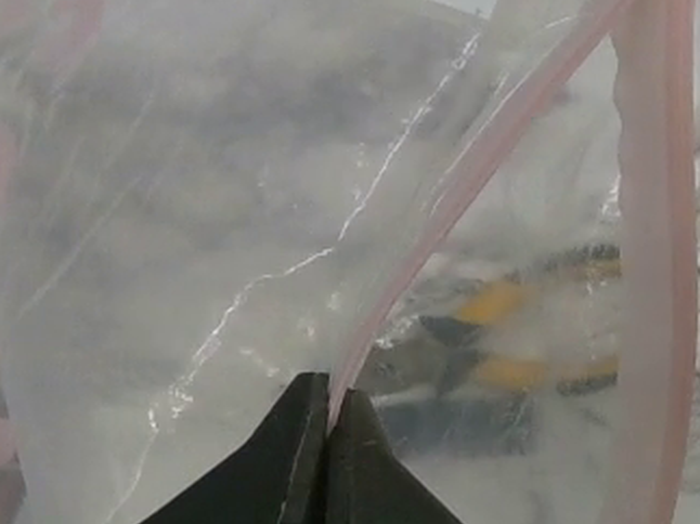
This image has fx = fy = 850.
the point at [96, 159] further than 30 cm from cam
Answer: Yes.
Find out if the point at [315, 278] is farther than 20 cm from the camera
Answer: Yes.
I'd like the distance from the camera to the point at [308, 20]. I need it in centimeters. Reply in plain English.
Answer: The distance between the lens and the point at [308, 20] is 36.8 cm.
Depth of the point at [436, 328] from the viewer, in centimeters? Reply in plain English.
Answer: The distance between the lens and the point at [436, 328] is 35.1 cm.
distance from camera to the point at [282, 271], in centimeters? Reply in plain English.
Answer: The distance between the lens and the point at [282, 271] is 35.8 cm.
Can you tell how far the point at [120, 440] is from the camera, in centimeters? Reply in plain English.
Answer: The camera sees the point at [120, 440] at a depth of 34.9 cm.
